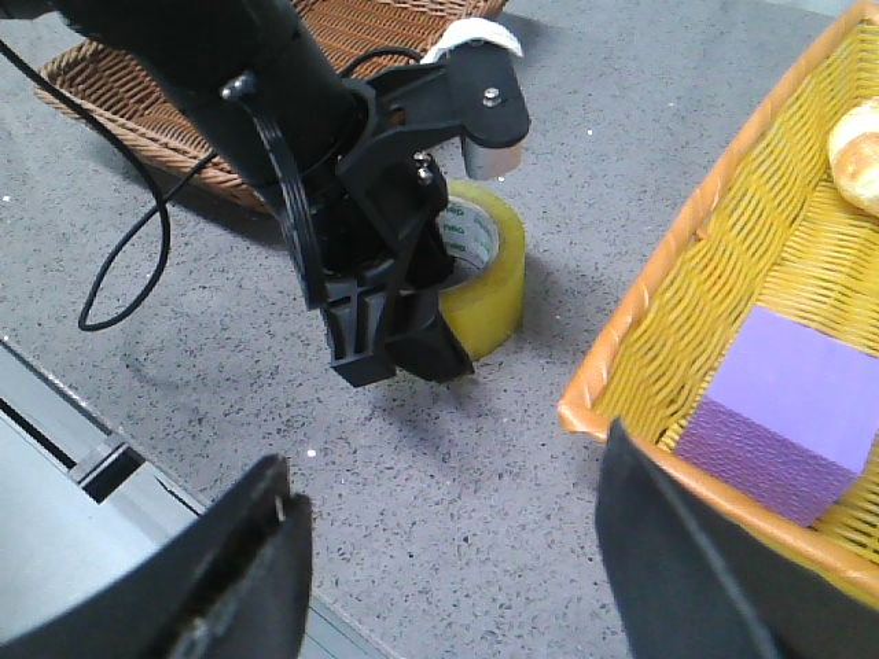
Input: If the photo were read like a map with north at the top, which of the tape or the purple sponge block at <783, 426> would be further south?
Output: the purple sponge block
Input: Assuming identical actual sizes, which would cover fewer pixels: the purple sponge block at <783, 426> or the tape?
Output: the tape
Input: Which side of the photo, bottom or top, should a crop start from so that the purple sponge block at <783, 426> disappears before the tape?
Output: bottom
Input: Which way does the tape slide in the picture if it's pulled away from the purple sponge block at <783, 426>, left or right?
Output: left
